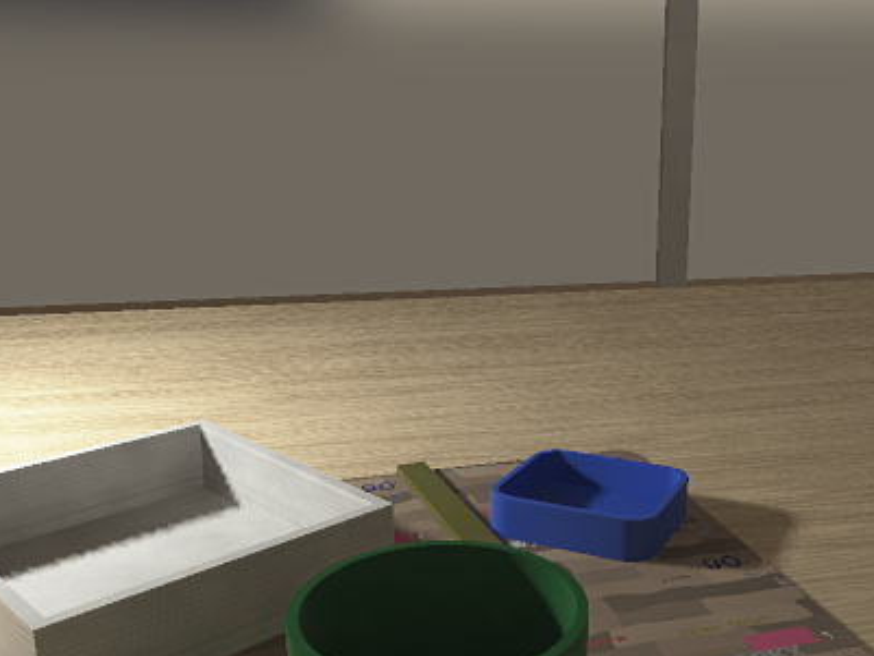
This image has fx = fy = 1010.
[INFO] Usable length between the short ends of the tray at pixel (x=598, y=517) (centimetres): 8.8
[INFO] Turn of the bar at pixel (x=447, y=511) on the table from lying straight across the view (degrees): 72
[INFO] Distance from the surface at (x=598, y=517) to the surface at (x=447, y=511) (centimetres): 9.5
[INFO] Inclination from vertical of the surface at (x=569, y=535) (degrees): 0
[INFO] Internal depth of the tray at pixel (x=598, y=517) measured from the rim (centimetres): 2.0
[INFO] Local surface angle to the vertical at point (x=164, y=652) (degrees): 0
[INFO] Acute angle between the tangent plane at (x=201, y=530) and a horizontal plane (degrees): 0
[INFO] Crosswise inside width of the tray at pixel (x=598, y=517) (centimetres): 7.6
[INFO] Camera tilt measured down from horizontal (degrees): 13
